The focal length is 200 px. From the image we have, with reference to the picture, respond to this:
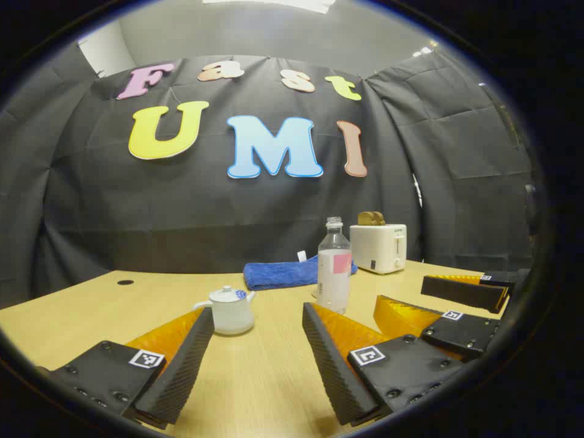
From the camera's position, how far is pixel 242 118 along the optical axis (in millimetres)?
704

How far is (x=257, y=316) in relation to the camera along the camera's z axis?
1.088ft

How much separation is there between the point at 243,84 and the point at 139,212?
2.749 feet

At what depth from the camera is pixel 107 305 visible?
244 millimetres

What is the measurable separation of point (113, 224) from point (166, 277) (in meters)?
0.34

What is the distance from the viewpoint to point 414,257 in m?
0.86

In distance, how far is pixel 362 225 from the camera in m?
0.68

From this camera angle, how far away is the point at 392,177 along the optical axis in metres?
0.87

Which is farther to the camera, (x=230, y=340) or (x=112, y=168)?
(x=112, y=168)

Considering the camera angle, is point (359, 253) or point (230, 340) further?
point (359, 253)

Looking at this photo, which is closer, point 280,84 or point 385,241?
point 385,241

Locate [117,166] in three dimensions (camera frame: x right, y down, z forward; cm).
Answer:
(-68.8, -26.1, 52.4)

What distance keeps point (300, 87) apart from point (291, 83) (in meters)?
0.05

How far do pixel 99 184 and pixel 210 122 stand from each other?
56.8cm

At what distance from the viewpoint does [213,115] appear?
676 millimetres

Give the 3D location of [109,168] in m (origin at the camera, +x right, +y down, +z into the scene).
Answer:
(-0.733, -0.255, 0.508)

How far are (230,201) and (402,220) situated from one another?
31.58 inches

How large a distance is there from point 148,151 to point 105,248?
49.2cm

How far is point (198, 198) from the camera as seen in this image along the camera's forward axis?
631mm

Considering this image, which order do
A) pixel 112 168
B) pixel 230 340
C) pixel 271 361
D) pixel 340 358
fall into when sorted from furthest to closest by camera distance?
pixel 112 168 > pixel 230 340 > pixel 271 361 > pixel 340 358

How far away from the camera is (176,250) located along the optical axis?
0.60 metres

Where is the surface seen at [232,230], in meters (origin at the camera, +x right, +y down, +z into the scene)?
(-0.208, 0.047, 0.658)

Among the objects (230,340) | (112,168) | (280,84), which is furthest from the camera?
(280,84)
